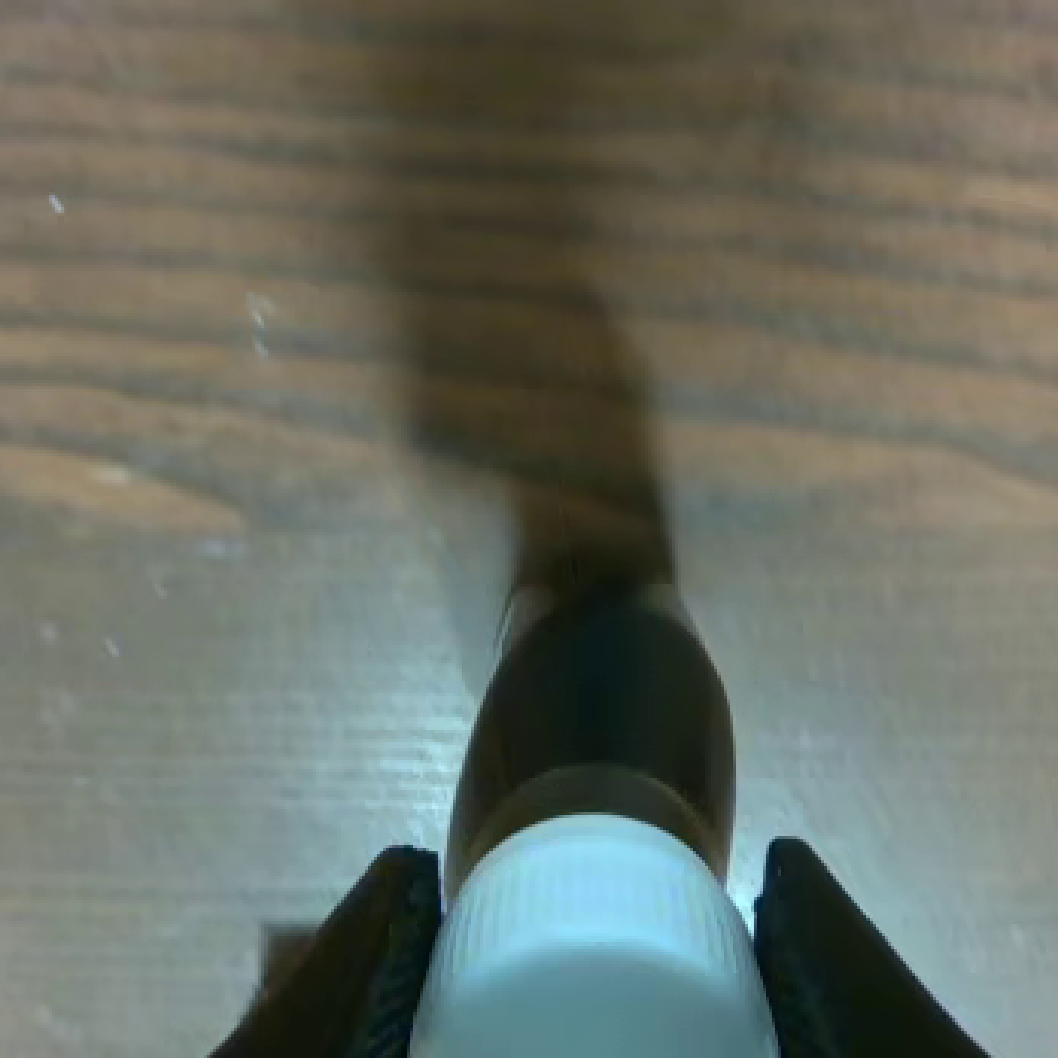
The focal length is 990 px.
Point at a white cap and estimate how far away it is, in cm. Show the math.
Position in the image: (597, 998)
Edge pixels: (433, 954), (752, 954)
Size in pixels = 752 - 433 = 319 px
True size ≈ 2.5 cm
Distance = focal length * true size / size in pixels = 990 * 2.5 / 319 = 7.8 cm
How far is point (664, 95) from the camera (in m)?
0.17
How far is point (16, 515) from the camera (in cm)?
17.7
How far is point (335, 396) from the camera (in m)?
0.17
